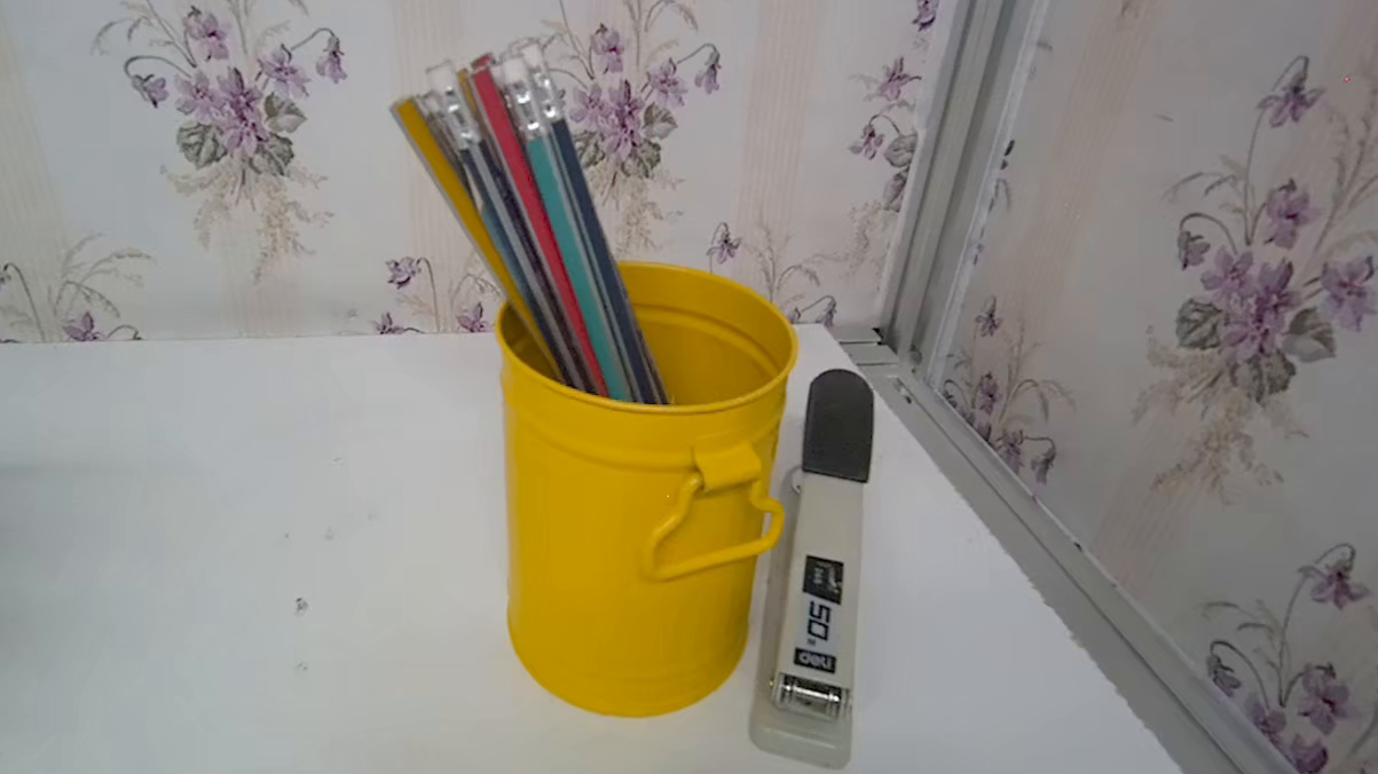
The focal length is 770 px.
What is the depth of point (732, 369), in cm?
28.4
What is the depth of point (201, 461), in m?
0.361
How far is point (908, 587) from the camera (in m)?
0.326
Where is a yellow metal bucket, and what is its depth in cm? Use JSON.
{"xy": [642, 508], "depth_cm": 22.2}
